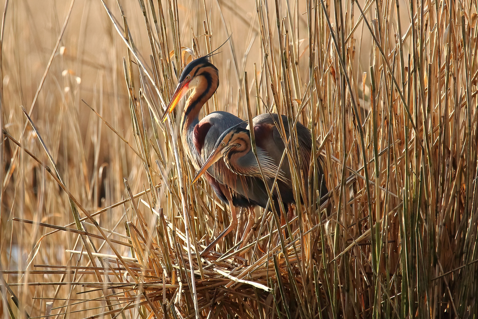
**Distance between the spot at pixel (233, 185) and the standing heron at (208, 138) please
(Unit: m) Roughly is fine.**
0.12

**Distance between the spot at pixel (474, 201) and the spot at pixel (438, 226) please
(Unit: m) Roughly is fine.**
0.08

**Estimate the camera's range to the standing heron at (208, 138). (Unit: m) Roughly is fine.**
1.44

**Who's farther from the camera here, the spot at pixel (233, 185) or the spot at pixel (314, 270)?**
spot at pixel (233, 185)

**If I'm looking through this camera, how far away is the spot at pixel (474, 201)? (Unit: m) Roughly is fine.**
1.11

